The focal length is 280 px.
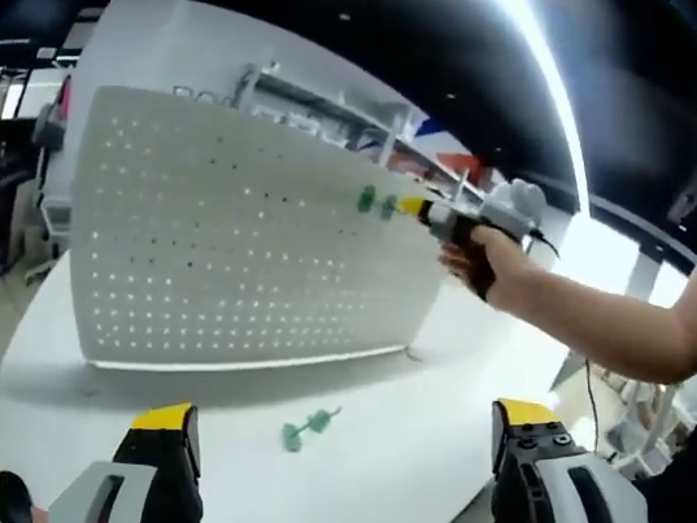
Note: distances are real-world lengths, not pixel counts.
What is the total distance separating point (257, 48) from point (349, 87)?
114.0 cm

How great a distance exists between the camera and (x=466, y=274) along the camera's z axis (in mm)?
338

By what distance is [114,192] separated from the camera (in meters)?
0.213

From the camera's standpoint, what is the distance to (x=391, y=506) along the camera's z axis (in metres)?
0.245

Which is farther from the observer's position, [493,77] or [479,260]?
[493,77]

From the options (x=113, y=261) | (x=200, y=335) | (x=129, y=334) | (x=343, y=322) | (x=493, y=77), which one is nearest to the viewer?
(x=113, y=261)

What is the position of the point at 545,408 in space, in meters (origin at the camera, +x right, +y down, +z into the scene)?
(0.083, 0.059, 0.080)

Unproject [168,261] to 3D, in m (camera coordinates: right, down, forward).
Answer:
(-0.217, -0.003, 0.282)

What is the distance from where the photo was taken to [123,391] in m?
0.252

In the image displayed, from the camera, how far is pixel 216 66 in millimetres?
1904

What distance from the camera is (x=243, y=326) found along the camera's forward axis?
38.3 cm

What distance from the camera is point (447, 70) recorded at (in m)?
2.359

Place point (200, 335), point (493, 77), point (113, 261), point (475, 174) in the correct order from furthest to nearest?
1. point (475, 174)
2. point (493, 77)
3. point (200, 335)
4. point (113, 261)

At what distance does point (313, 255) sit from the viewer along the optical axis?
0.402m

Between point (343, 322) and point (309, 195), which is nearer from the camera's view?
point (309, 195)

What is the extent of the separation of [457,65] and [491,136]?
1.606 meters

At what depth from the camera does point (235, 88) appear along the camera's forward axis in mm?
2116

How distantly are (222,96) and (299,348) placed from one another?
8.573ft

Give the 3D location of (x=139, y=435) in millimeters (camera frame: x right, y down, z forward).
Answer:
(-73, 59, 60)

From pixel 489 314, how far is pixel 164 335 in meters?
1.439

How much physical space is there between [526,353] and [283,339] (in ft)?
3.395

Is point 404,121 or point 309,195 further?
point 404,121

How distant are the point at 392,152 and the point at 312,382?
330.3 cm
